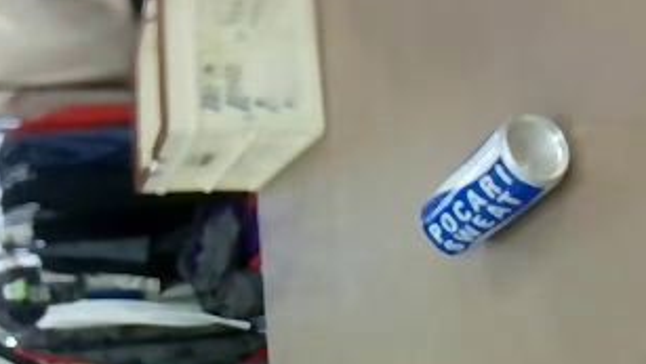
Input: Give me the range from the camera to the can. No need to be exact.
Output: 49 cm
Input: What does the can measure across? No need to be exact.
Output: 5 cm
